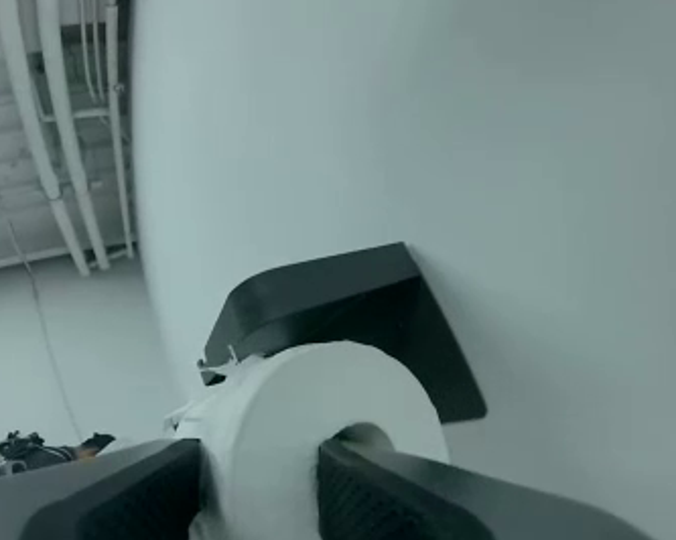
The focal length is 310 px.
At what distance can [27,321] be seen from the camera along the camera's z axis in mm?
1546

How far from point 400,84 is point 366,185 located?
58 mm

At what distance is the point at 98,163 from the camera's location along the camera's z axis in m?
1.517

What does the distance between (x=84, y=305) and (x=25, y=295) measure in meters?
0.552

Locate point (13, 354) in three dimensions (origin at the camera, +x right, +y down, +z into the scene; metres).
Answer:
(-2.303, 0.610, 1.381)

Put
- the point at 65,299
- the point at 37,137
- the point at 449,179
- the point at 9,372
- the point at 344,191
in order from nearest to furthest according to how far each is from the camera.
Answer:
the point at 449,179, the point at 344,191, the point at 37,137, the point at 9,372, the point at 65,299

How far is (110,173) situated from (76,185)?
12.68 inches

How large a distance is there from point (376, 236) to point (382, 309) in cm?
4.3

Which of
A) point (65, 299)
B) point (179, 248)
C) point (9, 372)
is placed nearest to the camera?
point (179, 248)

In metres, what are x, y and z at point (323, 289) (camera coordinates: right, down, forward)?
(-0.006, 0.008, 0.128)

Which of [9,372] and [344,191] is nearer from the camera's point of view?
[344,191]

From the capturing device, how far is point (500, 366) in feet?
0.448

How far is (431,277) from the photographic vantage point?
0.159 metres

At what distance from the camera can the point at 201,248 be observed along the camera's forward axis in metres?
0.499

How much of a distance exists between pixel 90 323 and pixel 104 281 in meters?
0.393

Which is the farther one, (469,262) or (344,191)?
(344,191)

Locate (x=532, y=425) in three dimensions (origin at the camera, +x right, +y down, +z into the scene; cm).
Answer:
(9.1, 6.7, 12.5)

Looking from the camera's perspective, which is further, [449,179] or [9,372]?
[9,372]

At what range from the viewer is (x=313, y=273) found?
128 millimetres

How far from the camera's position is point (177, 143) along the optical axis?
20.12 inches

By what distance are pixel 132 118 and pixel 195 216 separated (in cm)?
111.7

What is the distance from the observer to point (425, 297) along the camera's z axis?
0.532 ft

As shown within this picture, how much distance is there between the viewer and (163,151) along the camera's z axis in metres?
0.645
